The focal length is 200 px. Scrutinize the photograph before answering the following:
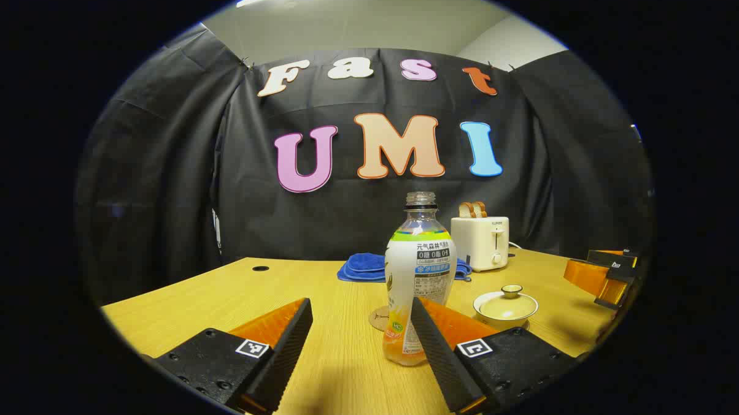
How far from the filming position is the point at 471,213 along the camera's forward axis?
50.1 centimetres

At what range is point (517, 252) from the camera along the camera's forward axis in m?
0.60

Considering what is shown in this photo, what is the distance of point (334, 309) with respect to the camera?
0.898ft

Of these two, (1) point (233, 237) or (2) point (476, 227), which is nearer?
(2) point (476, 227)

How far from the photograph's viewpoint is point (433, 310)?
0.10 metres

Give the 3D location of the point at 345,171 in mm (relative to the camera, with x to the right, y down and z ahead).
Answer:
(-85, -148, 699)

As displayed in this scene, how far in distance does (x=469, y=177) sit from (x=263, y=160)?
830 millimetres

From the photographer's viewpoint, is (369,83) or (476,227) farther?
(369,83)

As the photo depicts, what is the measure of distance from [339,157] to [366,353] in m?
0.68

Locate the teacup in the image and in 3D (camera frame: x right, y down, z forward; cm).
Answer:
[505, 306], at (19.8, 15.8, 19.5)

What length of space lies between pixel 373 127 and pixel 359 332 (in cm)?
73.6

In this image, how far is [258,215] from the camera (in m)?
0.67

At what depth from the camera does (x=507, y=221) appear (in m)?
0.43

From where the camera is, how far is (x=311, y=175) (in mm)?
696

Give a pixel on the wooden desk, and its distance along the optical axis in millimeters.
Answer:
[215,297], 244 millimeters

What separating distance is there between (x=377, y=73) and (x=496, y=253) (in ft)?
3.16

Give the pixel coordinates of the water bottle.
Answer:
[420,280]

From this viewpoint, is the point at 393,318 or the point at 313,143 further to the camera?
the point at 313,143

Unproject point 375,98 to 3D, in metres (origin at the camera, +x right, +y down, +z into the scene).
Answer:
(0.029, -0.528, 0.720)

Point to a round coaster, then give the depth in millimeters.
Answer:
[379, 317], 241 millimeters

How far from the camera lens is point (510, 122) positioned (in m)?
0.74
